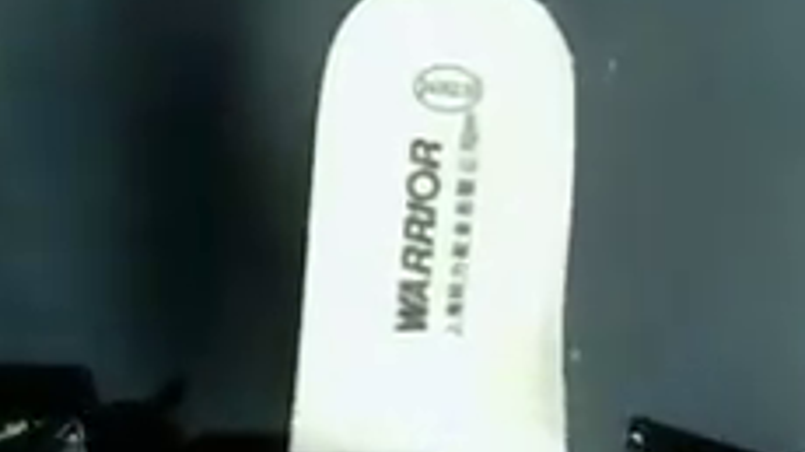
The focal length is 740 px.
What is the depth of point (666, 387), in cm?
37.0
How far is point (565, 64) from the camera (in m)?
0.181
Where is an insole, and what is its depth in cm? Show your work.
Pixel: (435, 268)
Edge pixels: (299, 347), (562, 349)
Size in pixels = sqrt((562 - 299)^2 + (349 - 347)^2) = 263 px
Physical size ≈ 7.0 cm
Distance = focal length * physical size / size in pixels = 740 * 7.0 / 263 = 19.7 cm
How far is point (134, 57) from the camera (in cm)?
35.1
